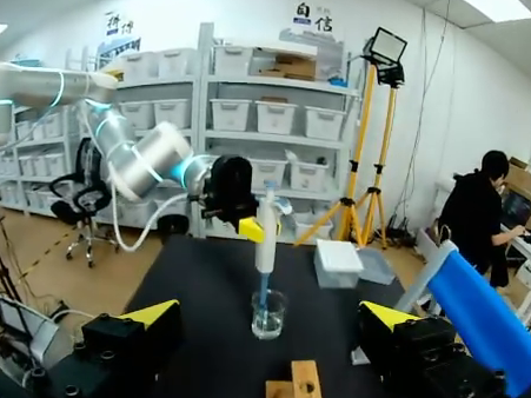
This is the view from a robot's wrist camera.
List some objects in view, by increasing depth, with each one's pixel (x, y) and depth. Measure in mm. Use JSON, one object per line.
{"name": "glass beaker", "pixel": [267, 320], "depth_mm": 416}
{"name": "white storage bin", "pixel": [337, 264], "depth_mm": 589}
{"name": "black office chair", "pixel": [83, 193], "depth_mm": 1352}
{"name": "white storage bin", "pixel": [137, 66], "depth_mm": 1479}
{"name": "white storage bin", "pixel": [230, 60], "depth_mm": 1502}
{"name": "white storage bin", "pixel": [171, 62], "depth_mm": 1510}
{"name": "metal shelf", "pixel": [320, 87], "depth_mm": 1561}
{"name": "white storage bin", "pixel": [140, 114], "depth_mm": 1642}
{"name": "white storage bin", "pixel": [176, 112], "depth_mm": 1650}
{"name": "white storage bin", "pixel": [227, 114], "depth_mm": 1659}
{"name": "white storage bin", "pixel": [273, 118], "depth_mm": 1674}
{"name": "white storage bin", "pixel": [320, 124], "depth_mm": 1683}
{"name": "metal shelf", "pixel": [247, 136], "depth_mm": 1727}
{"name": "white storage bin", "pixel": [264, 171], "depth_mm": 1797}
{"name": "white storage bin", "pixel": [310, 177], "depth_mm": 1838}
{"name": "white storage bin", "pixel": [179, 207], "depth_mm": 1984}
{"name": "yellow tripod", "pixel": [350, 219], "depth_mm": 2289}

